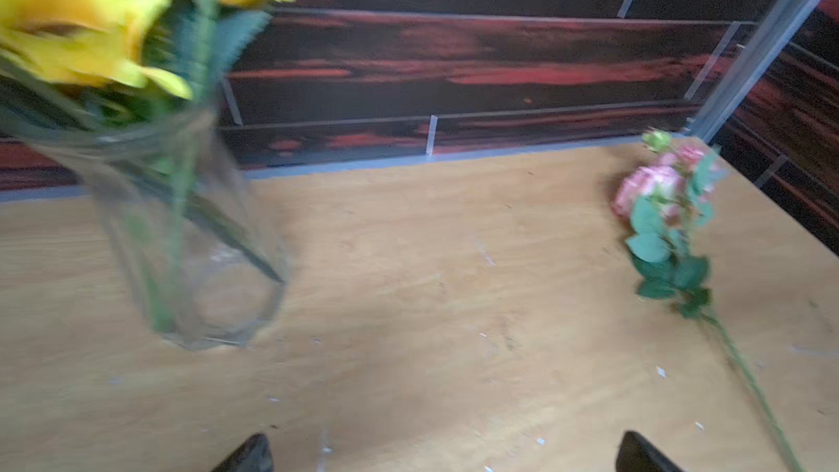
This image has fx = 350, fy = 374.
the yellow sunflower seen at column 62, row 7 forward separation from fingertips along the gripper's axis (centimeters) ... 10
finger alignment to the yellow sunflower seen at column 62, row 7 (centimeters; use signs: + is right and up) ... -15, +11
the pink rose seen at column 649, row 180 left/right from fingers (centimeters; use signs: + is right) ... +24
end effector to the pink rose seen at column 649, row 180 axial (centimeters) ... 33
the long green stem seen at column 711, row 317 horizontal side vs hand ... right
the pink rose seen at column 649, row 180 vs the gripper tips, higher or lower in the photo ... higher
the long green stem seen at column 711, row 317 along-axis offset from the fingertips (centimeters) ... 23
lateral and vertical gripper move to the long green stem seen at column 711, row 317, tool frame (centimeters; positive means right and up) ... +28, -13
